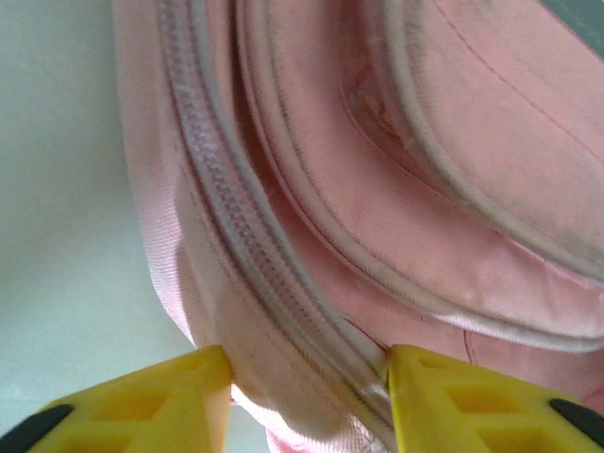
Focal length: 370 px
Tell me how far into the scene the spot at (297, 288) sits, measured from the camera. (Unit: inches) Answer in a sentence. The spot at (297, 288) is at a depth of 3.3 inches.
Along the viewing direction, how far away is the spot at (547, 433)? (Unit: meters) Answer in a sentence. From the lens, the spot at (547, 433) is about 0.057 meters away.
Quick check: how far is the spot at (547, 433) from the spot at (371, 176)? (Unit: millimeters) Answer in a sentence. Between the spot at (547, 433) and the spot at (371, 176), the distance is 83 millimeters.
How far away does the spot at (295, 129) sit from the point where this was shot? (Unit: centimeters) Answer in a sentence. The camera is separated from the spot at (295, 129) by 10.4 centimeters.
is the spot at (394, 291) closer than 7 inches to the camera yes
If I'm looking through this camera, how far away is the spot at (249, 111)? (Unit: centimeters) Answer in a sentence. The estimated depth of the spot at (249, 111) from the camera is 9.9 centimeters.
